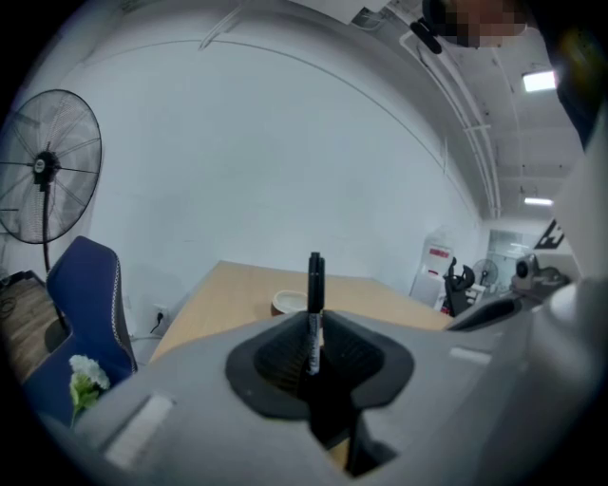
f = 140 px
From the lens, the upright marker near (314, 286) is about 11 centimeters away.
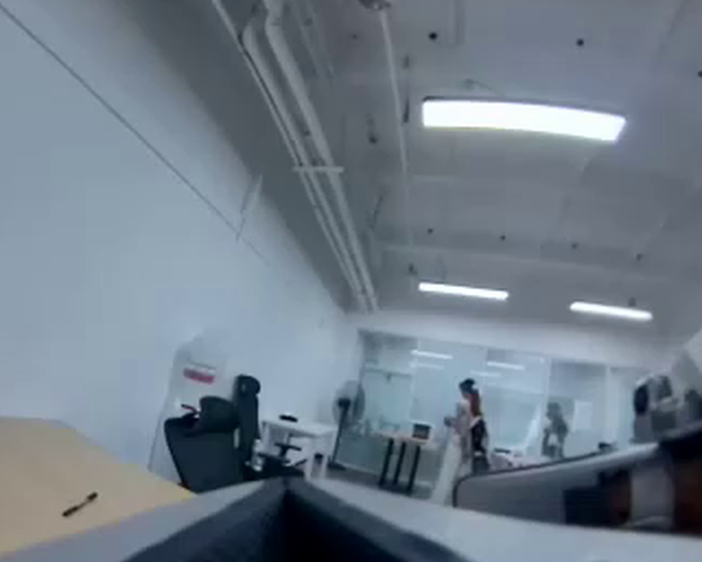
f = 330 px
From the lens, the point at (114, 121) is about 124 centimeters away.
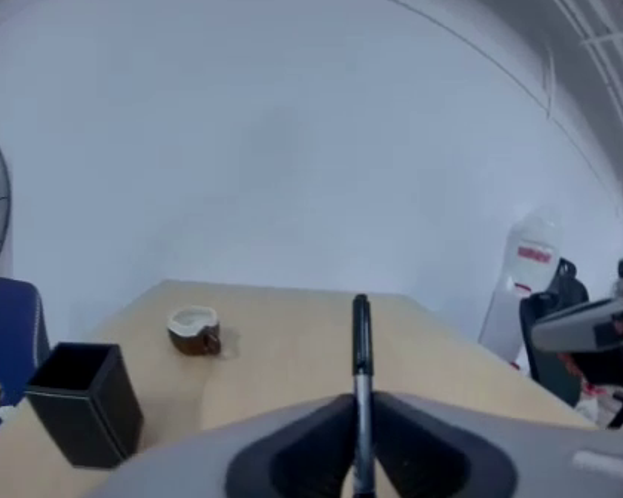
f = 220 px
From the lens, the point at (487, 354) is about 45 centimeters away.
